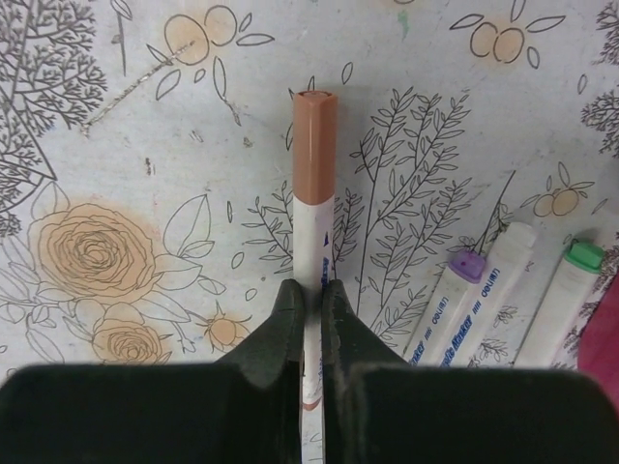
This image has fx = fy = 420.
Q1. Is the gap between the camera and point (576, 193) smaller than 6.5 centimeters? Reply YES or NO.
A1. NO

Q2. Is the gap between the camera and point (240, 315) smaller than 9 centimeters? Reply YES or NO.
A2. NO

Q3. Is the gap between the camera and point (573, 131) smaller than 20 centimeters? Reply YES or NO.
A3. YES

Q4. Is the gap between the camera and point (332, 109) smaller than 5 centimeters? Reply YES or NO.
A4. NO

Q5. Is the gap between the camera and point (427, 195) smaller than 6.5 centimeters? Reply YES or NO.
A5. NO

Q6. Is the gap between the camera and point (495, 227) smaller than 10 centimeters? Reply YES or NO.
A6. NO

